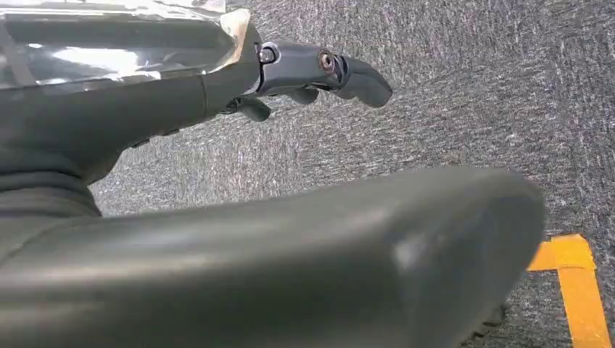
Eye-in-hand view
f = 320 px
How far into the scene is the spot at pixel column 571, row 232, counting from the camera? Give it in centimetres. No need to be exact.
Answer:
37 centimetres.
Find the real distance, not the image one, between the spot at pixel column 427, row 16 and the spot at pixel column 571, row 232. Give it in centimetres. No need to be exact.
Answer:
36 centimetres.
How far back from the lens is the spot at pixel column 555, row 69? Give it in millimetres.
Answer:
404 millimetres.
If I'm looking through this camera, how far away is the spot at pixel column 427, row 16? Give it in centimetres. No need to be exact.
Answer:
49 centimetres.
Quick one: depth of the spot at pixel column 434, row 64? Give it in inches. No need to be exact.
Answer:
19 inches.
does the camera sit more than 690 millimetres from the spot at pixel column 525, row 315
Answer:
No.
